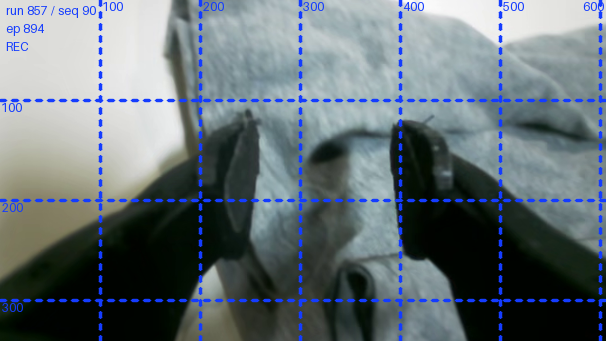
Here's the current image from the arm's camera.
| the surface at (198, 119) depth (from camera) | 126 millimetres |
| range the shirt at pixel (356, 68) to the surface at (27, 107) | 129 millimetres |
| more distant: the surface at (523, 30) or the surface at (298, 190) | The surface at (523, 30) |
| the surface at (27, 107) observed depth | 129 millimetres |
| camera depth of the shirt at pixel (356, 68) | 135 millimetres |
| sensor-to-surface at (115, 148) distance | 134 millimetres |
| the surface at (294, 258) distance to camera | 133 millimetres |
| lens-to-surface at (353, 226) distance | 137 millimetres |
